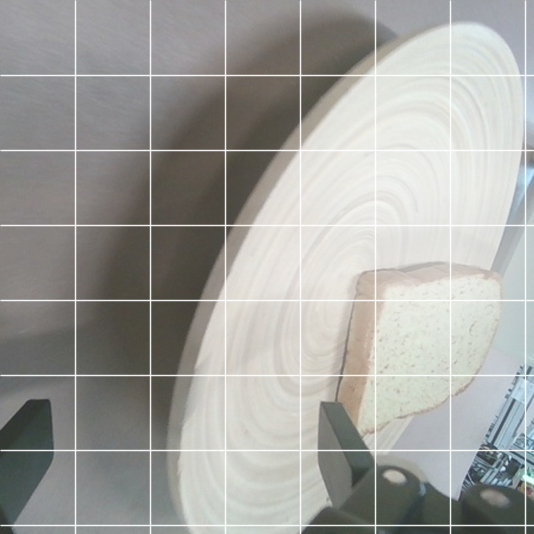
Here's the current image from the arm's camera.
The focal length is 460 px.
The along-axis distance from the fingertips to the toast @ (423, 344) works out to 11.6cm.
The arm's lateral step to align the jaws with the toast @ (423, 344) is 13.9cm right.
